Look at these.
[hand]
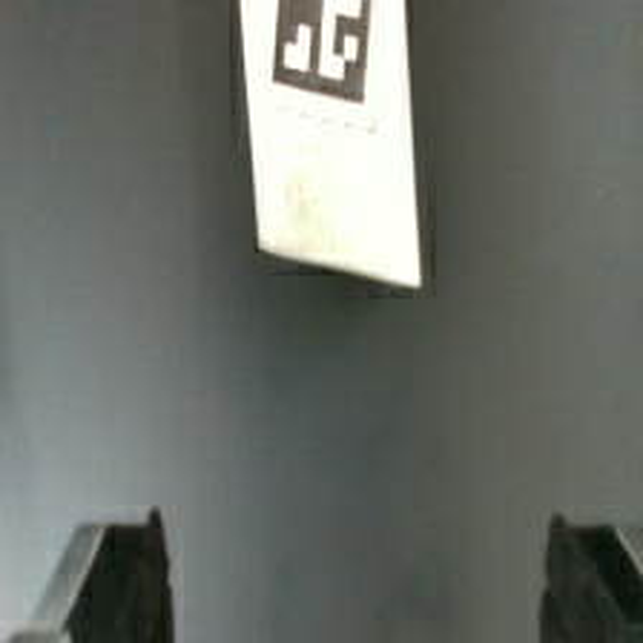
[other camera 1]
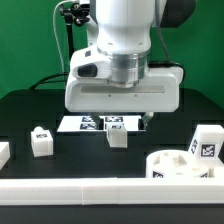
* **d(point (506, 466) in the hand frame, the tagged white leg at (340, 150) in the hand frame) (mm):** 77
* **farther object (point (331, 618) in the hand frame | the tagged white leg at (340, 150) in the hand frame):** point (331, 618) in the hand frame
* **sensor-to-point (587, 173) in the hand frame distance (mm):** 131
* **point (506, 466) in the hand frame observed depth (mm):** 133
